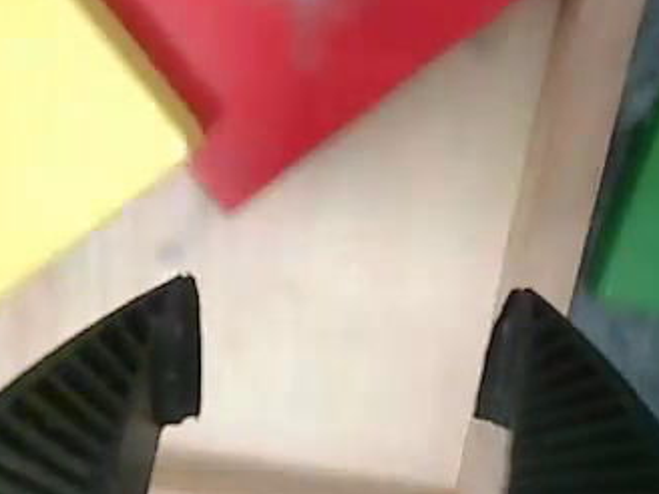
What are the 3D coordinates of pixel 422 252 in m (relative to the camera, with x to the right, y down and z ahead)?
(0.016, 0.001, 0.158)

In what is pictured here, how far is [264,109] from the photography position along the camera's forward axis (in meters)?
0.140

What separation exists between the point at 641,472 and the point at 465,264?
0.067 m

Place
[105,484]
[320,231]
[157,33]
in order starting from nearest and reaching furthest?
[105,484] < [157,33] < [320,231]

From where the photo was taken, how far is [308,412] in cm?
16.8

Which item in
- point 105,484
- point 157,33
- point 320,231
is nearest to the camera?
point 105,484

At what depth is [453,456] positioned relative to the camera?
0.552ft

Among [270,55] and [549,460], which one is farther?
[270,55]

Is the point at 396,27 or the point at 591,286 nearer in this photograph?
the point at 396,27

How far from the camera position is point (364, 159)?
6.05 inches

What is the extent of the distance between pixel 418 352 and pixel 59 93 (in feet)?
0.250

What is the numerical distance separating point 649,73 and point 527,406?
0.070 m

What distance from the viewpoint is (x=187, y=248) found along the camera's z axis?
0.516ft

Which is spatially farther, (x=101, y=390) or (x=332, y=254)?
(x=332, y=254)

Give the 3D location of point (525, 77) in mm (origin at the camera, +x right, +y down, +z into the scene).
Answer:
(32, -27, 147)

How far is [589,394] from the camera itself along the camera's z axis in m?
0.105

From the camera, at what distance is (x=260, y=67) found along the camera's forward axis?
0.452 feet

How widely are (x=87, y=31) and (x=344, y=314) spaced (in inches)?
2.61

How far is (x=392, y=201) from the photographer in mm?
156

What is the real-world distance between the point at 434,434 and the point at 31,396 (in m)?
0.088

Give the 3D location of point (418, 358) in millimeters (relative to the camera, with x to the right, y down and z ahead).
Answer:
(16, 19, 163)

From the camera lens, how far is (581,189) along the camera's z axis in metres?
0.149

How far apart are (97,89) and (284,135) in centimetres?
3.0
